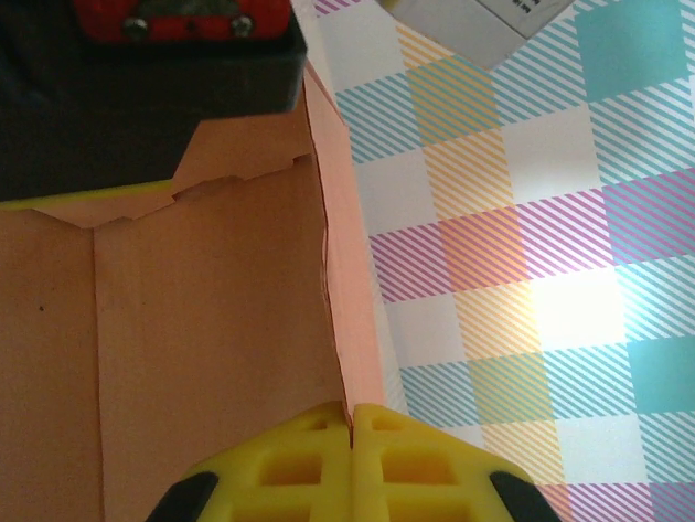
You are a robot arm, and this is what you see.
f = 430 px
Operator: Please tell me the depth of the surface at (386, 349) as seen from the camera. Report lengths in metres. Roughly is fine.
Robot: 0.50 metres
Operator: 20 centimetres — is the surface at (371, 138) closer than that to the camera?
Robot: no
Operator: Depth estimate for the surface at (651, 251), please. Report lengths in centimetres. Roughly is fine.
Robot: 46 centimetres
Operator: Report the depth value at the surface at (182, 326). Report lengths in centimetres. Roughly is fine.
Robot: 13 centimetres
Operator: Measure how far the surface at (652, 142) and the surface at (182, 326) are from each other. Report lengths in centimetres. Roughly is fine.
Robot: 50 centimetres
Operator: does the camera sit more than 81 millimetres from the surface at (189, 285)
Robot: yes
